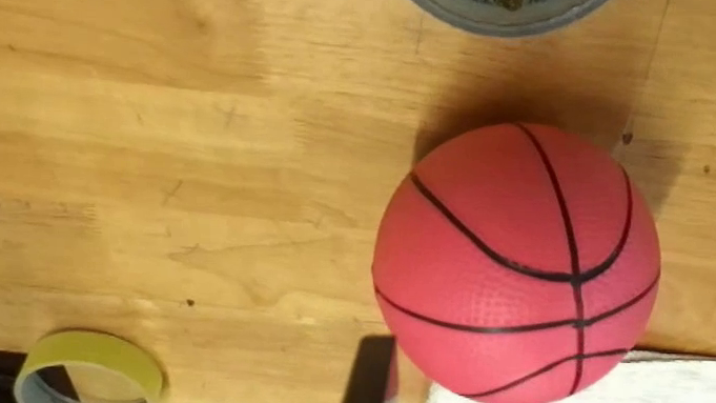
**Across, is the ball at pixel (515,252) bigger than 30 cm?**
no

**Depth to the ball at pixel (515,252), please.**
27.2 cm

